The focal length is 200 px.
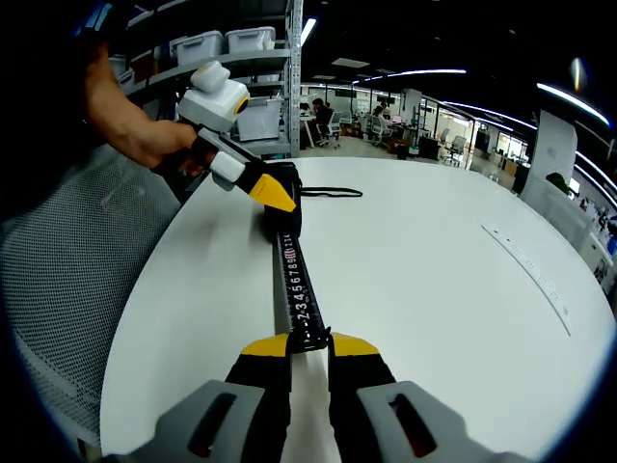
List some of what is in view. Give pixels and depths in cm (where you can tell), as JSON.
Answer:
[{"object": "flat white strip", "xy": [527, 265]}, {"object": "black tape measure case", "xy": [285, 223], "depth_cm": 23.0}]

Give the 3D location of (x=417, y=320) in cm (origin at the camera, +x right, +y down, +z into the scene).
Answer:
(9.7, 7.6, 15.8)

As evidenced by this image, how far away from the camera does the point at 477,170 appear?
3655 millimetres

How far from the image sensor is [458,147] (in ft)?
13.11

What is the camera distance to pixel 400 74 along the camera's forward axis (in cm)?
395.4

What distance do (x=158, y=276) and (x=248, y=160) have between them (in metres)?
0.18

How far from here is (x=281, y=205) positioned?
21.9 cm

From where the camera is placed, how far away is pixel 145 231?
25.3 centimetres

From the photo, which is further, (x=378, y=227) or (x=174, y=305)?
(x=378, y=227)

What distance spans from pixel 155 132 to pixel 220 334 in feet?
0.76

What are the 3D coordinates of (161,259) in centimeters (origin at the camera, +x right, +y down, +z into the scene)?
(-19.9, 3.0, 21.6)

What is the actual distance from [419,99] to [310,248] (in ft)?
21.71

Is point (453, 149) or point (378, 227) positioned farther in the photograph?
point (453, 149)

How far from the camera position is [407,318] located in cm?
16.0

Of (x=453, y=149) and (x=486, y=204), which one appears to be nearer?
(x=486, y=204)

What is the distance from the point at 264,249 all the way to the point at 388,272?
0.15m

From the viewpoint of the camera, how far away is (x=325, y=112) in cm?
376.3

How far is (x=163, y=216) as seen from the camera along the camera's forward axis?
0.998ft
